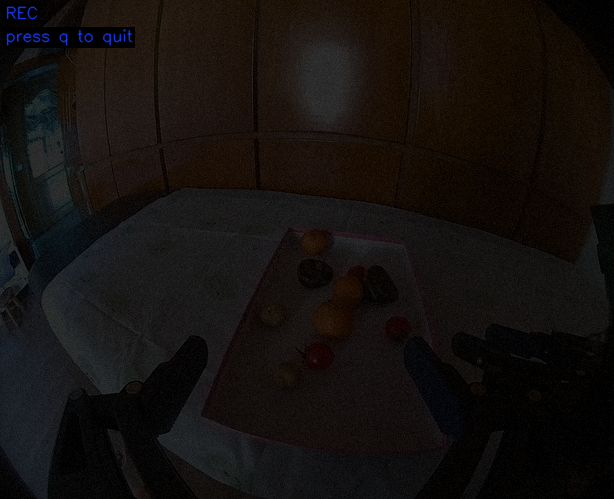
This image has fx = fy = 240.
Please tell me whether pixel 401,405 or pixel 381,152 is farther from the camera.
pixel 381,152
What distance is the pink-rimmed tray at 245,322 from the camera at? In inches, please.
8.9
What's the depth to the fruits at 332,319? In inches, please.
8.6
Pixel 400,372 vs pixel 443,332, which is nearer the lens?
pixel 400,372
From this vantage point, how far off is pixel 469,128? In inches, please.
15.1
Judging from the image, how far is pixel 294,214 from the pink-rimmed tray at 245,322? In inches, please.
11.9
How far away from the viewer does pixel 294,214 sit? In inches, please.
18.8
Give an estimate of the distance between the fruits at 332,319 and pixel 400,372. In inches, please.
3.4
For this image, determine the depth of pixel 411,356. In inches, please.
3.9
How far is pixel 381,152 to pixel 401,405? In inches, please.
20.5
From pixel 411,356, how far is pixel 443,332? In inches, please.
7.5
